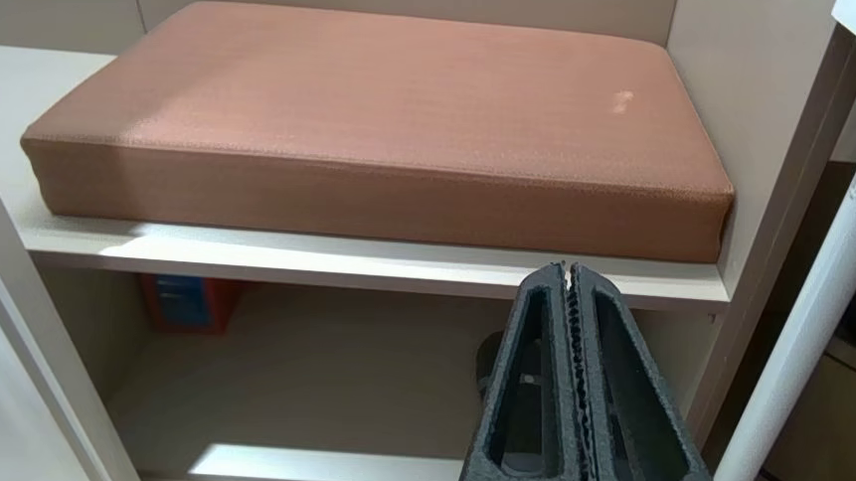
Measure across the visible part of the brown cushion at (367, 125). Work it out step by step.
Real size ≈ 65.9 cm
Opposite edges: (58, 102), (715, 152)
Size in the image = √((715 − 58)² + (152 − 102)²) = 659 px
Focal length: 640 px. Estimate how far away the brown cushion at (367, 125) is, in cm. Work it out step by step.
Distance from the camera = focal length × real size ÷ size in the image = 640 × 65.9 ÷ 659 = 64.0 cm
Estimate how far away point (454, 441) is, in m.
0.909
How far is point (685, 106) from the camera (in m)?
0.740
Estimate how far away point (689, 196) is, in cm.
61.6
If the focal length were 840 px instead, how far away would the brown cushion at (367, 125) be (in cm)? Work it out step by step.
Distance from the camera = focal length × real size ÷ size in the image = 840 × 65.9 ÷ 659 = 84.0 cm
